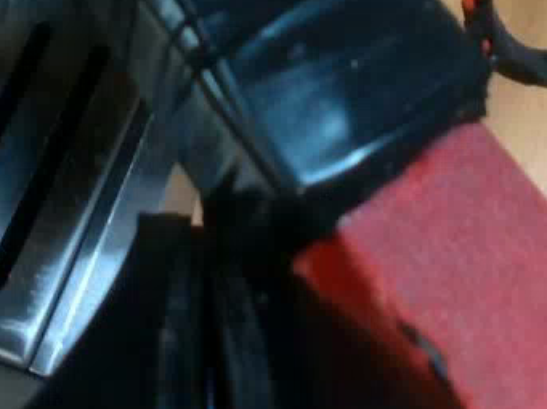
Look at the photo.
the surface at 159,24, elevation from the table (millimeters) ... 198
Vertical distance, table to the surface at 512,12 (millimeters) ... 0
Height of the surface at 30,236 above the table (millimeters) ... 57
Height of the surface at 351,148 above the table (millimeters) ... 202
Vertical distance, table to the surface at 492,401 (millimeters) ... 199
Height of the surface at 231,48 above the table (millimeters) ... 202
